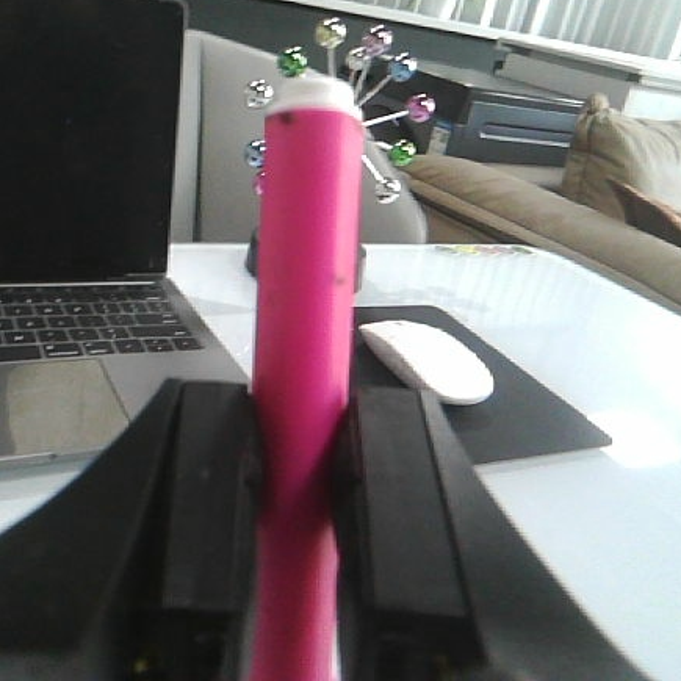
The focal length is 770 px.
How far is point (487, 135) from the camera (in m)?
1.90
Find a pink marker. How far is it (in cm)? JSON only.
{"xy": [307, 254], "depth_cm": 10.8}
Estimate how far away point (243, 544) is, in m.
0.08
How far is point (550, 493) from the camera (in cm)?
43.6
